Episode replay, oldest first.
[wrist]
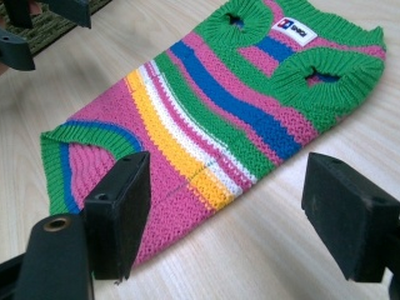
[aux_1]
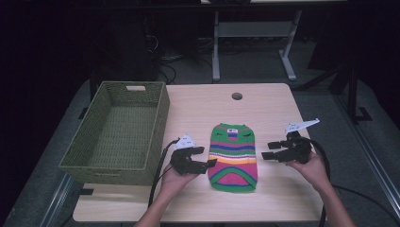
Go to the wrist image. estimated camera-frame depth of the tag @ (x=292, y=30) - 206 mm
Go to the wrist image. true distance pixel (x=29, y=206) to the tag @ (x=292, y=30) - 255 mm
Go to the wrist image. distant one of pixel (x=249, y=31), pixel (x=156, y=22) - Pixel (x=156, y=22)
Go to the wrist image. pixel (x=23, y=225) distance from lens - 217 mm
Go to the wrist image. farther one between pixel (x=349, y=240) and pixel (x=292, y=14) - Pixel (x=292, y=14)
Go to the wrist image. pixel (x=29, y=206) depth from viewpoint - 225 mm
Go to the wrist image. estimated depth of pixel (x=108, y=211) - 66 mm
